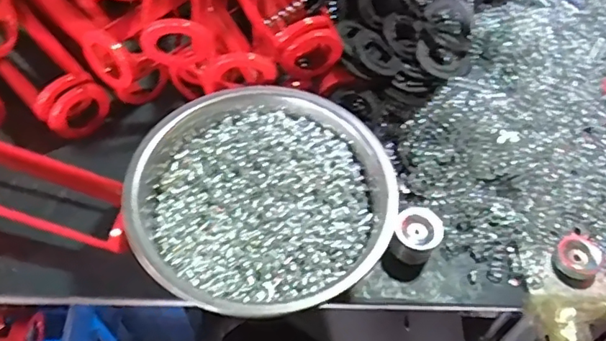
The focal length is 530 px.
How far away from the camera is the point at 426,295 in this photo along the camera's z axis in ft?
1.373

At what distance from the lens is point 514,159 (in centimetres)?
46.0

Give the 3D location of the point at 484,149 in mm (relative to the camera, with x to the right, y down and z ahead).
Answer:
(159, -19, 467)

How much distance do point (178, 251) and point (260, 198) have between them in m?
0.074

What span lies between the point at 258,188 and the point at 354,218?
3.09 inches

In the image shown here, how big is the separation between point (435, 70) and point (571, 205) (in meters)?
0.164

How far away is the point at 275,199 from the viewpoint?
0.412 metres

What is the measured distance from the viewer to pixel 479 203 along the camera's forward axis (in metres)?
0.455

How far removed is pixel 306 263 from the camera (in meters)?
0.377

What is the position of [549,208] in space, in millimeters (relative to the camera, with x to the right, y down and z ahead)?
(209, 33, 454)

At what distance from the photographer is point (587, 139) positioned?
1.600 ft

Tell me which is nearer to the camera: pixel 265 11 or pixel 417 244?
pixel 417 244

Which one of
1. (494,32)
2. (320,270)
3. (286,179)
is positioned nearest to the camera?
(320,270)

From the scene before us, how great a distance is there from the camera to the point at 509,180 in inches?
18.31

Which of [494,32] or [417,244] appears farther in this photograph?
[494,32]

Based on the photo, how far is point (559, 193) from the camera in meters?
0.456

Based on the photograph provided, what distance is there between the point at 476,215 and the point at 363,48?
17.2 centimetres

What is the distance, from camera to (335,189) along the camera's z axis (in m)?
0.412

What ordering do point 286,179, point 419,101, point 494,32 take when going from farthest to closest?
point 494,32 > point 419,101 > point 286,179

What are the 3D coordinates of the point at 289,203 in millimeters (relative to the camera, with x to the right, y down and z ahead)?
(-10, 25, 409)

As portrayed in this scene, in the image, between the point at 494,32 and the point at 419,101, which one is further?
the point at 494,32

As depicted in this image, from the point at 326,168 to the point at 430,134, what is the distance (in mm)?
117

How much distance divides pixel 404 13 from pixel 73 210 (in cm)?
34.2
